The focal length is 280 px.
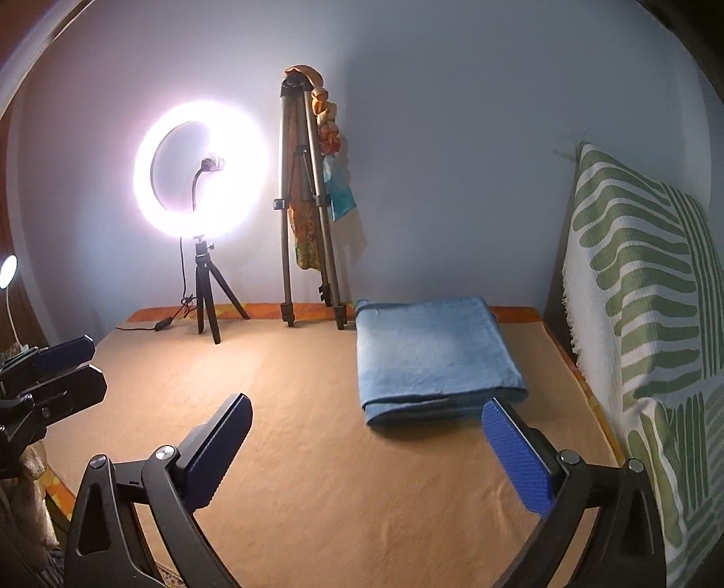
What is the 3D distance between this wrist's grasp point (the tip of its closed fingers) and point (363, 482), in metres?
0.22

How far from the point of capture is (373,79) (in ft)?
1.27

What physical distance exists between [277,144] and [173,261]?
1.289 feet

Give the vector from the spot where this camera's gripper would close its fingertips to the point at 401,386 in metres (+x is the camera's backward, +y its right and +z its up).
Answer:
(-0.230, 0.048, -0.064)

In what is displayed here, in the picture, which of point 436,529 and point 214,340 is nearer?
point 436,529

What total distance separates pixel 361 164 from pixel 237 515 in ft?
1.92

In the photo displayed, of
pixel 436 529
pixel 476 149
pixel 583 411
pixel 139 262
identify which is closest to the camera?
pixel 436 529

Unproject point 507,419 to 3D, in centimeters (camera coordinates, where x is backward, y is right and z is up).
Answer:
(-8.6, 5.1, -3.9)

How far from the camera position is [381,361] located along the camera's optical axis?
1.335 feet

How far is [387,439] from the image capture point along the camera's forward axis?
328 millimetres

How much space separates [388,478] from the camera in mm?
280

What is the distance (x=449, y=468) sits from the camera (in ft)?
0.94

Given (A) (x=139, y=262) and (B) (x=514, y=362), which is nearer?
(B) (x=514, y=362)

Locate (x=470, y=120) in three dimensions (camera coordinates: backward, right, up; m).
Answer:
(-0.418, 0.202, 0.362)

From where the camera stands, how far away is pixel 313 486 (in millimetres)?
271

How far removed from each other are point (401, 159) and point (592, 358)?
515 millimetres

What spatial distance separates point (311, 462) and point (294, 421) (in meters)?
0.07

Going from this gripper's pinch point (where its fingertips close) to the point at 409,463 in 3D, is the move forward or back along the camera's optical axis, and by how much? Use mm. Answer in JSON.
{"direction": "forward", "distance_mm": 165}

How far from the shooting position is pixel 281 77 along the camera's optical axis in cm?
36.7

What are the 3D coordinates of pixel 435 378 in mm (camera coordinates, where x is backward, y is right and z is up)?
(-368, 98, -94)

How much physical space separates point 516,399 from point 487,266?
33.4 centimetres

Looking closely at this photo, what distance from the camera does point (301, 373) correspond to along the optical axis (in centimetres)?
44.4

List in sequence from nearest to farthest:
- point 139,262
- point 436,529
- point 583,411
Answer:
point 436,529, point 583,411, point 139,262

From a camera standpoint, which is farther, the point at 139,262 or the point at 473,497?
the point at 139,262

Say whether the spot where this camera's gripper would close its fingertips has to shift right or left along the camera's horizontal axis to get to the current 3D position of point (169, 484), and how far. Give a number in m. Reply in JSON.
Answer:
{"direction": "left", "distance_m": 0.051}

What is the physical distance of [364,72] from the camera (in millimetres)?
378

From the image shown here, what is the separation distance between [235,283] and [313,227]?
0.876 feet
